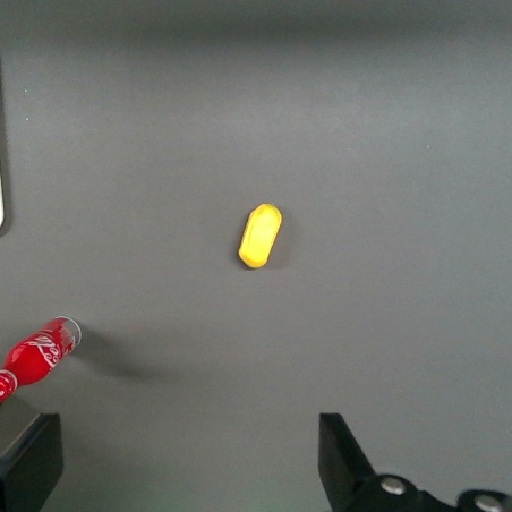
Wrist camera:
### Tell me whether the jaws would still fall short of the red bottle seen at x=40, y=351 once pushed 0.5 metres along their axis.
no

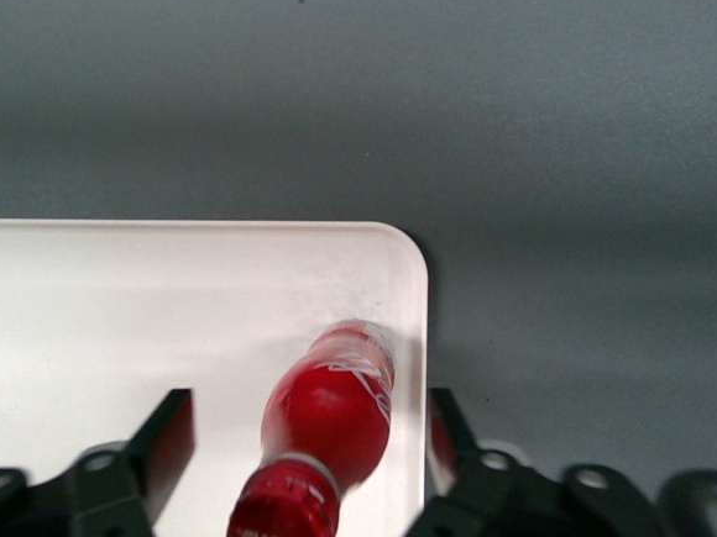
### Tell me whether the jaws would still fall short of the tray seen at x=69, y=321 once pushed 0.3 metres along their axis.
no

